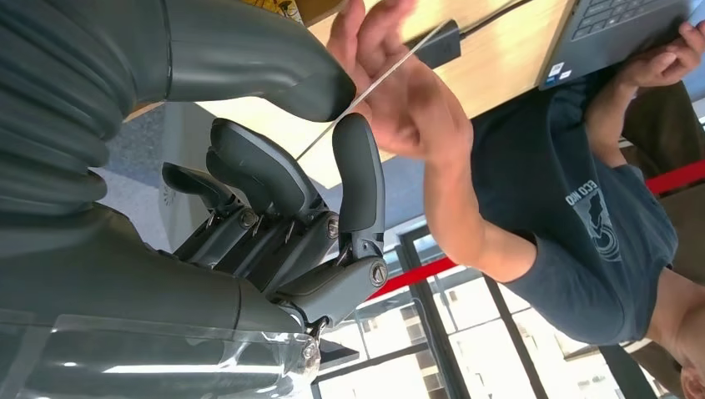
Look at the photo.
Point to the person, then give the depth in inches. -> 566,208, 24 in
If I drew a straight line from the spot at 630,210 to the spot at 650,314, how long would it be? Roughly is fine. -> 7 in
